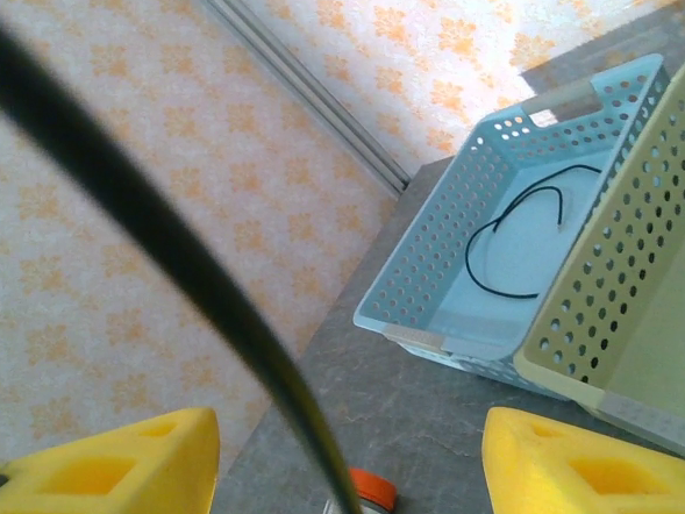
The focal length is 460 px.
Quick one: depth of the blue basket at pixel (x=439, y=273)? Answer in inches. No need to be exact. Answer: 20 inches
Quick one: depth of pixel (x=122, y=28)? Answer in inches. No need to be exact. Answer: 26 inches
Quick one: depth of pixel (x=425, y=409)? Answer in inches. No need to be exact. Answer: 17 inches
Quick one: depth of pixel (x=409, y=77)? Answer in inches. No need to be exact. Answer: 26 inches
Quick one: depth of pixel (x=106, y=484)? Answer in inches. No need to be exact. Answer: 3 inches
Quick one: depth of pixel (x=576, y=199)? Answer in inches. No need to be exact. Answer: 18 inches
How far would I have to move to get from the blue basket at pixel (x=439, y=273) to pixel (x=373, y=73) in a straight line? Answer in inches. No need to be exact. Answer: 14 inches
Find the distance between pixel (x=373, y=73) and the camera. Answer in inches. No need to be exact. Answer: 27 inches
